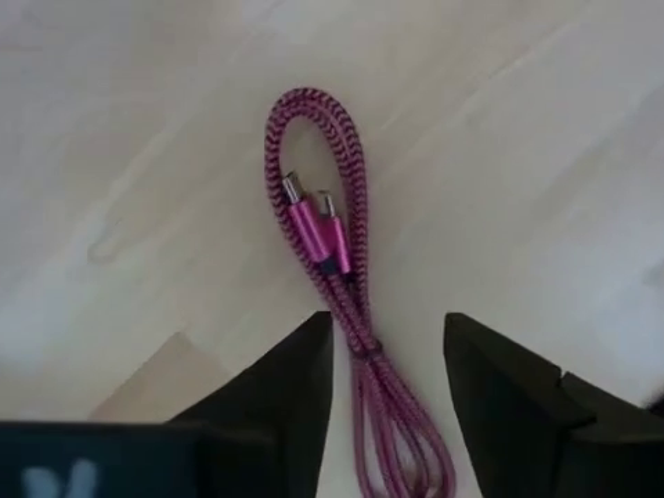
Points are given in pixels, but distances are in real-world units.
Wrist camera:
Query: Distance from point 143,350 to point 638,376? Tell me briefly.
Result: I get 6.8 inches.
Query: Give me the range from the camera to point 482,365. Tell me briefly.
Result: It's roughly 3.1 inches from the lens.
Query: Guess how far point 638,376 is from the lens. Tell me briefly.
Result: Roughly 6.3 inches.
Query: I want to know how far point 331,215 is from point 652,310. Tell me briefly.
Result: Roughly 4.7 inches in a straight line.
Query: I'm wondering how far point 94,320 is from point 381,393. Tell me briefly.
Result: 3.7 inches
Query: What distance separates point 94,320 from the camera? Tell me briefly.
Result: The camera is 5.6 inches from point 94,320.
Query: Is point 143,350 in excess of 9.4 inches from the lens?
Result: No
